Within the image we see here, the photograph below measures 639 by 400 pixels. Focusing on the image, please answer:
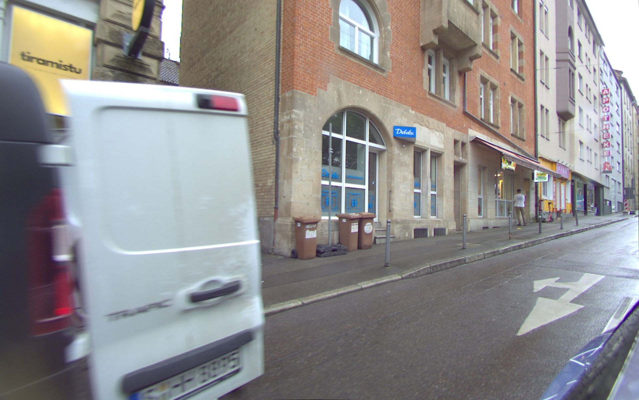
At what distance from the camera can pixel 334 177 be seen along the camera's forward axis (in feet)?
29.4

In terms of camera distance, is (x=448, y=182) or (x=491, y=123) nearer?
(x=448, y=182)

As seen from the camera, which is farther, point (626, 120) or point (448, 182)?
point (626, 120)

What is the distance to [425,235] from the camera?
11.4 meters

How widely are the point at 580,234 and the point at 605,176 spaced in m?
26.3

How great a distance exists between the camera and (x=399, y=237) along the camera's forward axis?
10237mm

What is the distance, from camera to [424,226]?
11.3m

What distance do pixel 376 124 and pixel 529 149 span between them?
1353cm

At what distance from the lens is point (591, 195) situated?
3255 centimetres

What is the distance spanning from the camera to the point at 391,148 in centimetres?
1039

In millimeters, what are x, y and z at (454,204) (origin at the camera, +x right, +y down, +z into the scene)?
(5410, 309, 12834)

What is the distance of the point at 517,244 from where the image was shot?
10.0m

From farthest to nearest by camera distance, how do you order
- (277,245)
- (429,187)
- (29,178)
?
(429,187), (277,245), (29,178)

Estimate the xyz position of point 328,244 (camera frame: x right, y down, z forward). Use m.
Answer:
(0.32, 1.10, 7.85)

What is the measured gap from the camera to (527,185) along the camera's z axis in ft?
63.5

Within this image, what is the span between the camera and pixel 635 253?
373 inches

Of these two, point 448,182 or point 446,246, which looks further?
point 448,182

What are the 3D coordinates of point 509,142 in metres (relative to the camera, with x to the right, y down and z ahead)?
(9.91, -2.63, 16.87)

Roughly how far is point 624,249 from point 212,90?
1358cm

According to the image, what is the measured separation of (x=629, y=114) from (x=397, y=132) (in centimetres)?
6353

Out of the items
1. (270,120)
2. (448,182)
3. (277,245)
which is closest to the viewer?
(277,245)

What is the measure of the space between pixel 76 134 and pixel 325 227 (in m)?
7.22

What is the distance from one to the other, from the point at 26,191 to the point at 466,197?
14606mm
